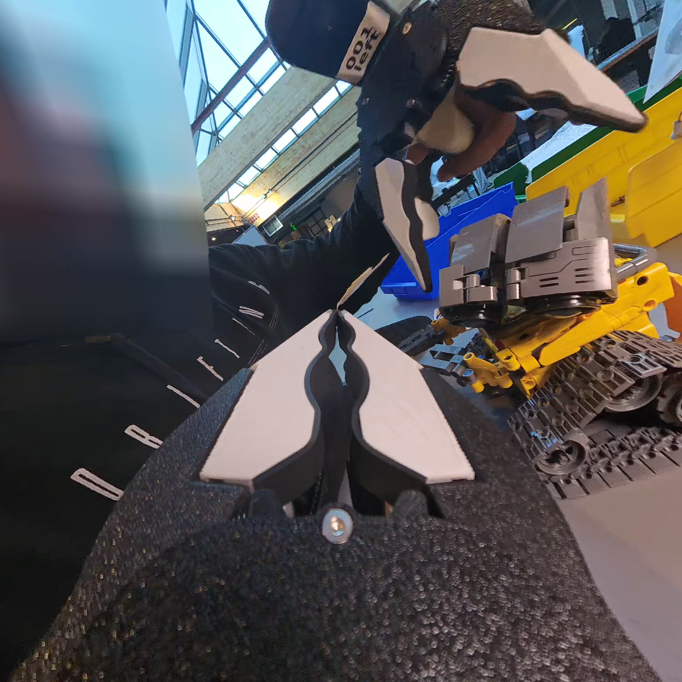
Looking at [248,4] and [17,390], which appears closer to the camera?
[17,390]

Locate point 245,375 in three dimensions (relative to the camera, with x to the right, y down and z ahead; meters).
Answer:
(-0.031, 0.011, 0.092)

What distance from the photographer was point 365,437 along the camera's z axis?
0.238ft

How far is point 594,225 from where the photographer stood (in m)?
0.134

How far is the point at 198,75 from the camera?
16.354ft

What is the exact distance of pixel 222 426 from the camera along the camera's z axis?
2.94 inches

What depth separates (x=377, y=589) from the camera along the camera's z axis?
0.044 metres

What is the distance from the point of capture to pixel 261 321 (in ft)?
1.277

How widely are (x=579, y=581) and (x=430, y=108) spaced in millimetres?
241

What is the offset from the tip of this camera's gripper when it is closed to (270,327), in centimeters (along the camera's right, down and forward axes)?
(-9.7, -0.4, 24.2)

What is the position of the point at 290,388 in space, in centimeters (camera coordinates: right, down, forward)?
(-1.5, 1.5, 8.7)

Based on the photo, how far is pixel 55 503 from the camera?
190 millimetres

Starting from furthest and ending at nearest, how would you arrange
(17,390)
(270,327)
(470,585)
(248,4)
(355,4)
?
1. (248,4)
2. (270,327)
3. (17,390)
4. (355,4)
5. (470,585)

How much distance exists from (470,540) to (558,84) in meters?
0.195

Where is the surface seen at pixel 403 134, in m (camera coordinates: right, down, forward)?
(0.043, -0.143, 0.198)

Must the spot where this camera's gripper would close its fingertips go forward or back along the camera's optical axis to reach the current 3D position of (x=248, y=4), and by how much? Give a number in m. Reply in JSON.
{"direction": "forward", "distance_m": 4.378}

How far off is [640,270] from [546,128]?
13.346 feet

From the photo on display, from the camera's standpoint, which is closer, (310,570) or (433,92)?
(310,570)

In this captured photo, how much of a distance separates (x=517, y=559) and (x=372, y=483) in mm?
34

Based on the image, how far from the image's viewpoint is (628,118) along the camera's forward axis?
0.125m

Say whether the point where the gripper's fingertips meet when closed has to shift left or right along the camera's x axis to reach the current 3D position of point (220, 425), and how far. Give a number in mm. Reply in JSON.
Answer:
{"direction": "left", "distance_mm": 32}

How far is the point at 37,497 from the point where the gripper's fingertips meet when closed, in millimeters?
232

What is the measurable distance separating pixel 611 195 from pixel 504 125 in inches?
17.19

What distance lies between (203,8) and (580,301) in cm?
710.9

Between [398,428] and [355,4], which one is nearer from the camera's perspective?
[398,428]

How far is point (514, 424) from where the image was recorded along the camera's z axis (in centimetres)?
20.3

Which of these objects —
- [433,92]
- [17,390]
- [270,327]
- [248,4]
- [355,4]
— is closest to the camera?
[355,4]
